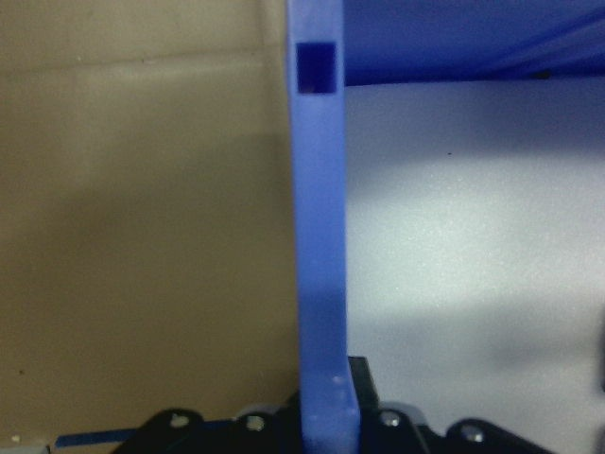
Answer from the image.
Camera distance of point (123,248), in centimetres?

28.0 cm.

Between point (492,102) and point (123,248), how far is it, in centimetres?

24.2 cm.

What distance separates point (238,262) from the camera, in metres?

0.284 m.

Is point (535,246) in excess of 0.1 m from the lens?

Yes.

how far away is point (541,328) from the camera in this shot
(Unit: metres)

0.283 m.

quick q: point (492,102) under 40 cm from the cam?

Yes.

